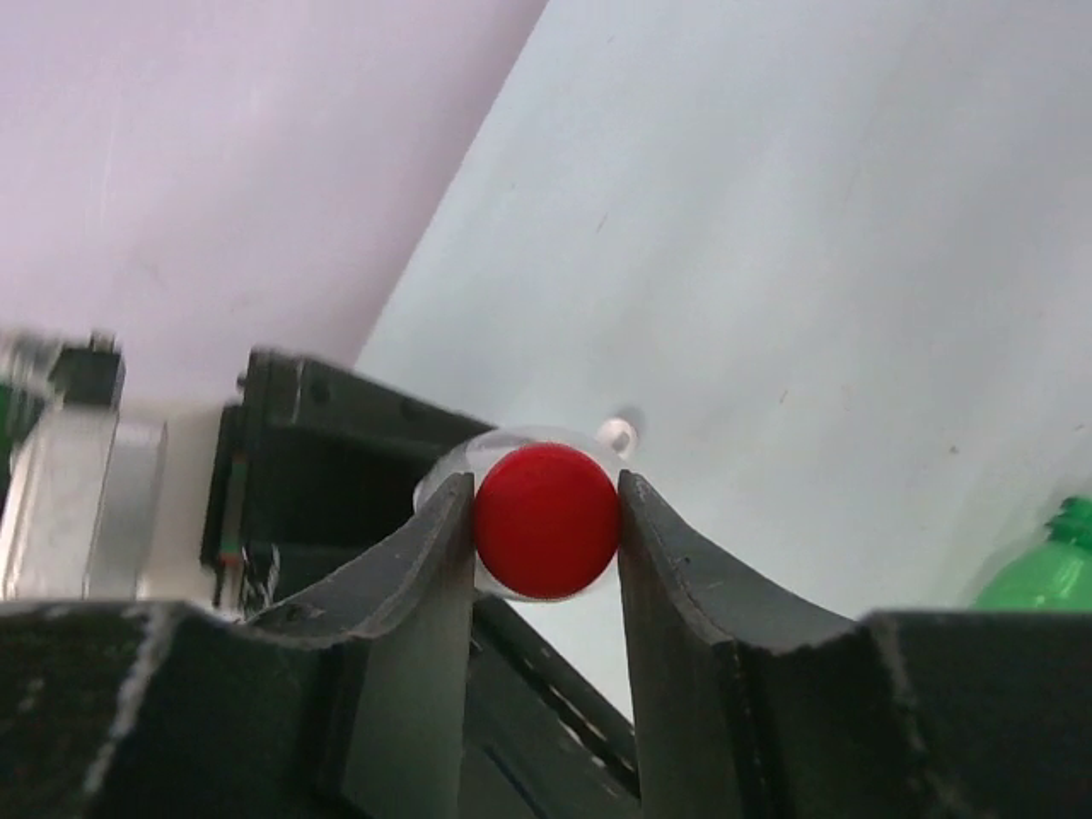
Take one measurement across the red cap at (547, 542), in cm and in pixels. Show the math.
Physical size ≈ 3.1 cm
Edges: (547, 444), (547, 599)
Apparent size = 599 − 444 = 155 px
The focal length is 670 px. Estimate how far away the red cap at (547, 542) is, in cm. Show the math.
Distance from the camera = focal length × physical size ÷ apparent size = 670 × 3.1 ÷ 155 = 13.4 cm
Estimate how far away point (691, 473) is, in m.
0.466
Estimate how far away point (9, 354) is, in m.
0.147
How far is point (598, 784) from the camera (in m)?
0.438
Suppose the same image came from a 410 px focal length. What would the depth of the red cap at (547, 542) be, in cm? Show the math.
Distance from the camera = focal length × physical size ÷ apparent size = 410 × 3.1 ÷ 155 = 8.2 cm
